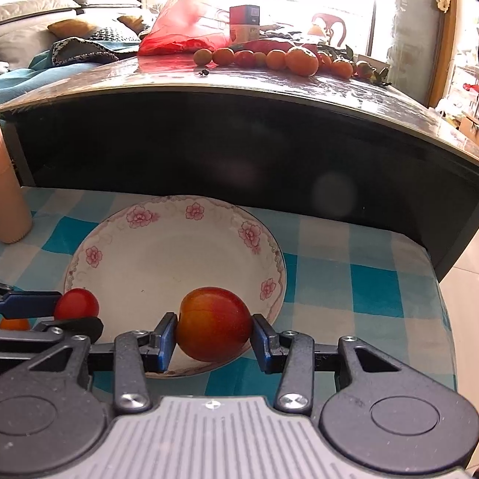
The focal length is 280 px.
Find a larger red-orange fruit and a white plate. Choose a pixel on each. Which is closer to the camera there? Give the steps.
Larger red-orange fruit: at (214, 324), depth ≈ 12.0 cm
White plate: at (136, 216), depth ≈ 26.0 cm
Compare the depths: 12.0 < 26.0
Answer: larger red-orange fruit
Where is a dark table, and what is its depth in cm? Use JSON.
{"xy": [247, 122], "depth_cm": 21.7}
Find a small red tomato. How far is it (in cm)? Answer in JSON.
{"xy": [77, 303], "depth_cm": 15.8}
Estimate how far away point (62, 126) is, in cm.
25.7
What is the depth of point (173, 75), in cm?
23.9
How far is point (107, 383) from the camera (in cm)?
17.2
